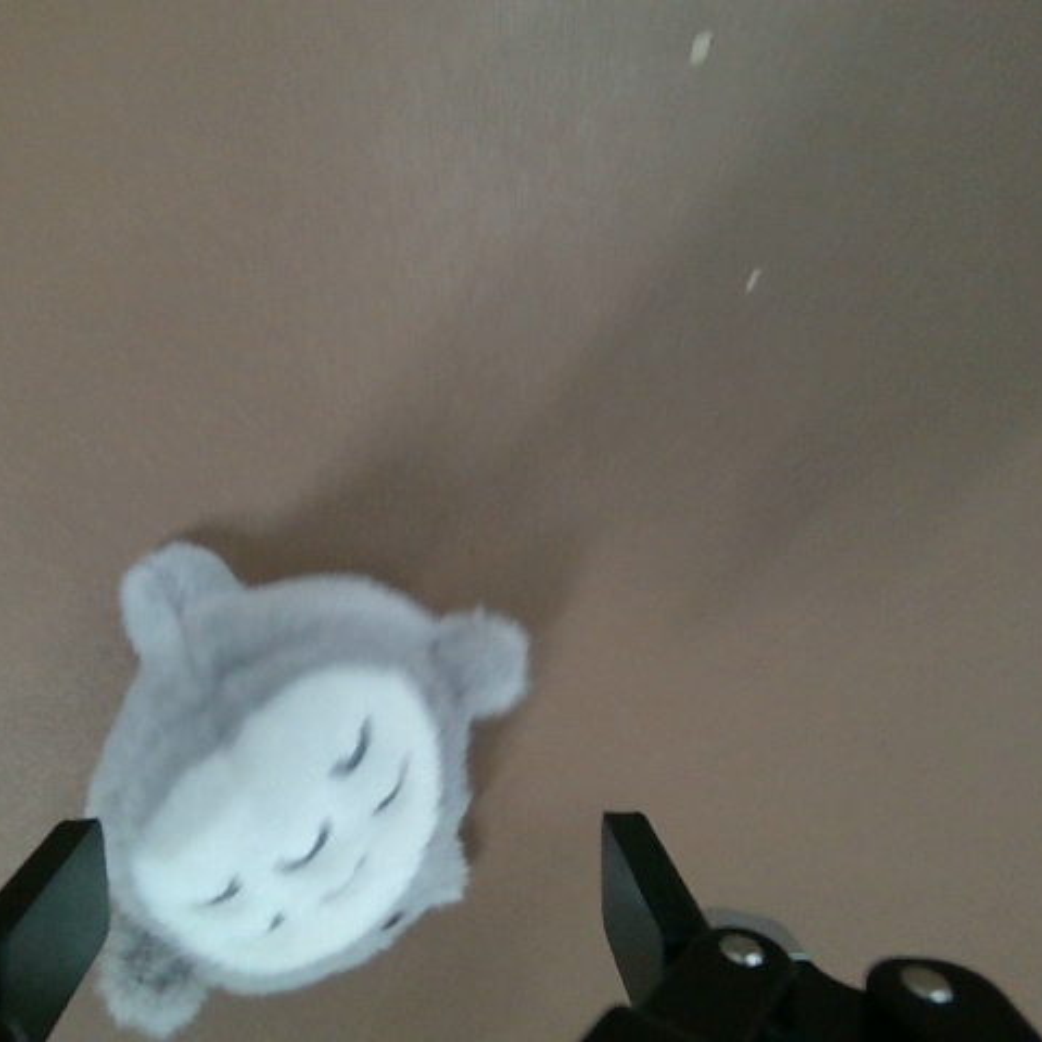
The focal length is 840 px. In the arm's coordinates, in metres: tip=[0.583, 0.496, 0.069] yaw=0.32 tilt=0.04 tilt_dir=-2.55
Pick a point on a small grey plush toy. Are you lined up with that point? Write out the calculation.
Small grey plush toy: at (278, 797)
Going straight down, the gripper lands at: (364, 786)
Error right in the picture ≈ -0.018 m
Error up in the picture ≈ 0.000 m
Picture right, in the arm's axes = (cos(yaw), sin(yaw)) = (cos(0.32), sin(0.32)) = (0.949, 0.315)
Picture up, in the arm's axes = (-sin(yaw), cos(yaw)) = (-0.315, 0.949)
Move = error right * picture right + error up * picture up = -0.018 * (0.949, 0.315) + 0.000 * (-0.315, 0.949) = (-0.017, -0.006) m
Goal = tip + move = (0.583, 0.496) + (-0.017, -0.006) = (0.566, 0.490) m
Distance to move = sqrt((-0.017)^2 + (-0.006)^2) = 0.018 m
Lined up (within 0.02 m)? 0.018 < 0.02, so yes
